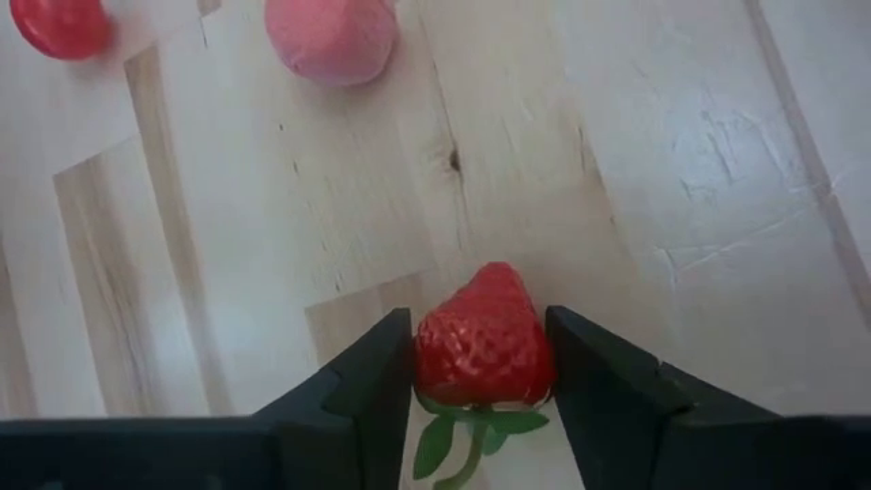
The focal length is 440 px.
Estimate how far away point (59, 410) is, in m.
0.16
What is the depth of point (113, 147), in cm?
15.3
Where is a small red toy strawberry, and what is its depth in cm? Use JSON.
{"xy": [482, 347], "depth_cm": 8.8}
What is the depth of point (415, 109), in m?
0.12
